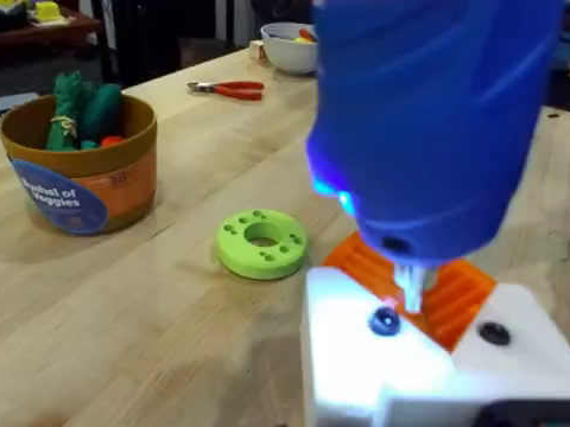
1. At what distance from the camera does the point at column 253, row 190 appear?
51.6 cm
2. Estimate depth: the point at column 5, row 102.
136.1 cm
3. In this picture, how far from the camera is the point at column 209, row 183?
52.0 cm
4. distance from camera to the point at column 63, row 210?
39.5 cm
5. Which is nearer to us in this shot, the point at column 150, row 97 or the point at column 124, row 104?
The point at column 124, row 104
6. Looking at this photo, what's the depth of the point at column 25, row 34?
129.4 cm
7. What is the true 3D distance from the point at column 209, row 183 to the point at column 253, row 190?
5.4 cm
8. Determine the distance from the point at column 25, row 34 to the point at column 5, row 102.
22.2 cm
